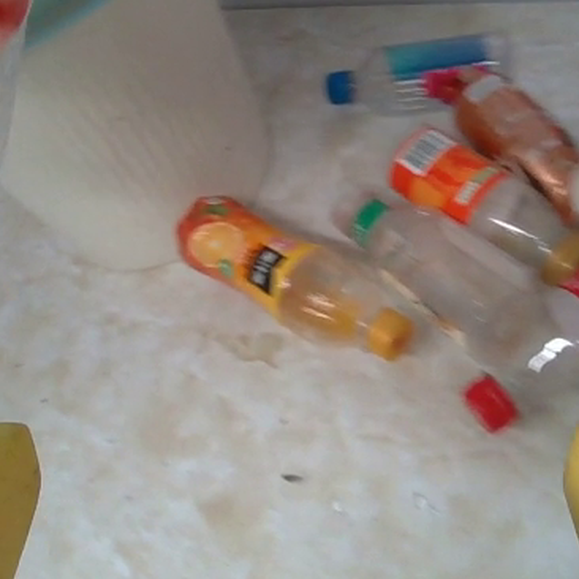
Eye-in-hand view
To grasp the orange-juice bottle located at (326, 298), the jaws have to slide right.
The approach depth from the fingertips to the orange-juice bottle located at (326, 298) is about 277 millimetres.
